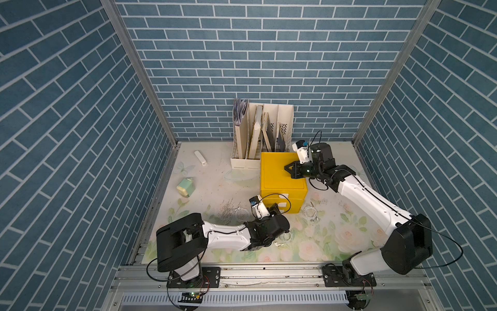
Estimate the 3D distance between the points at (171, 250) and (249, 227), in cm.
24.6
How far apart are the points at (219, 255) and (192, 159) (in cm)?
57.4
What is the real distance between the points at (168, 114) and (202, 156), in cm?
31.7
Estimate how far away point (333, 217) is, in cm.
92.0
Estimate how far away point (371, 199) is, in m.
0.50
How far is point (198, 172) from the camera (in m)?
1.08
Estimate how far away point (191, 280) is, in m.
0.62
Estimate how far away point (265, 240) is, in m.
0.63
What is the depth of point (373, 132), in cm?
110.4
